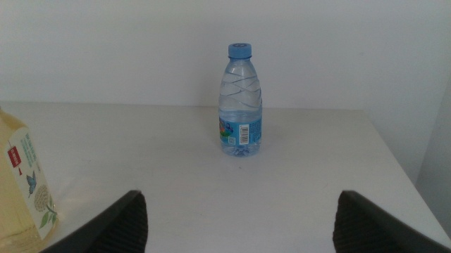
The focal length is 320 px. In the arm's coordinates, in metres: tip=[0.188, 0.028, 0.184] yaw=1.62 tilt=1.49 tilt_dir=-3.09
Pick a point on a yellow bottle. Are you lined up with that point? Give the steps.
Yellow bottle: at (21, 183)
Where the gripper would land if lowered straight down: below the image
Gap right in the image ~ -0.200 m
Gap up in the image ~ 0.155 m
Image right, in the arm's axes = (cos(yaw), sin(yaw)) = (cos(1.62), sin(1.62)) = (-0.049, 0.999)
Image up, in the arm's axes = (-sin(yaw), cos(yaw)) = (-0.999, -0.049)
Move = gap right * image right + gap up * image up = -0.200 * (-0.049, 0.999) + 0.155 * (-0.999, -0.049) = (-0.145, -0.207) m
New position = tip + move = (0.188, 0.028) + (-0.145, -0.207) = (0.043, -0.179) m
Distance to move = sqrt((-0.145)**2 + (-0.207)**2) = 0.253 m
Lined up (within 0.02 m)? 0.253 >= 0.02, so no
